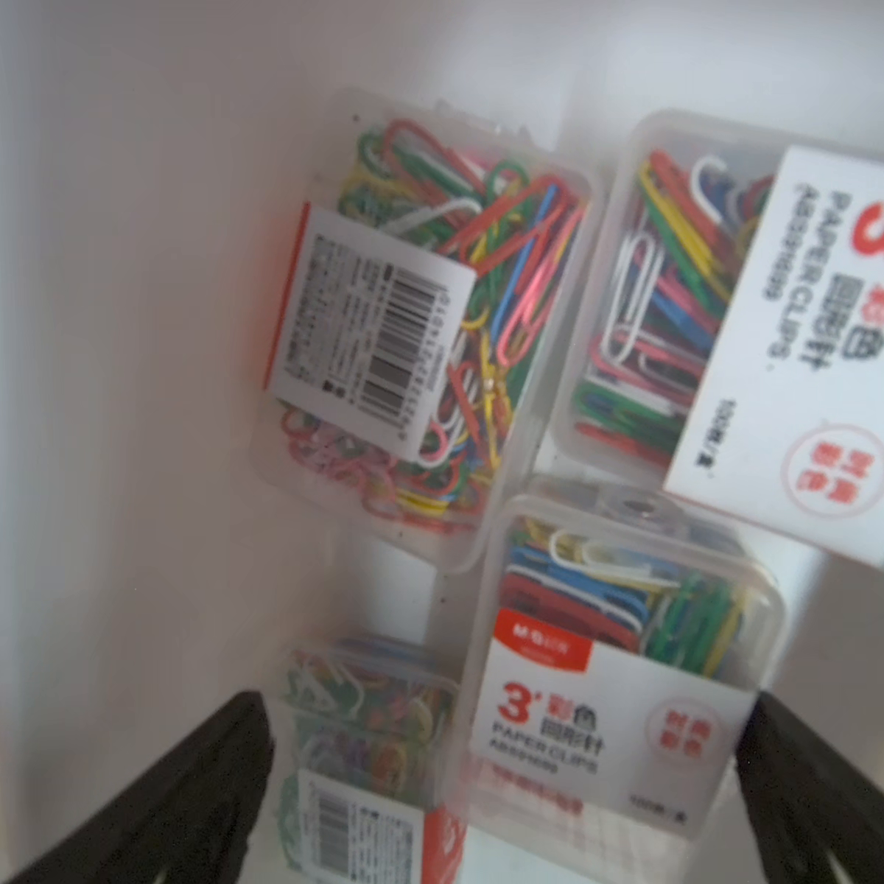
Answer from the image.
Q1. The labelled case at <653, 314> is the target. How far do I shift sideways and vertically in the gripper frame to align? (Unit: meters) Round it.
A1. You'd move 0.02 m to the right and 0.07 m up.

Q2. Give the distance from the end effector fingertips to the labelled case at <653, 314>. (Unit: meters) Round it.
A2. It's 0.07 m.

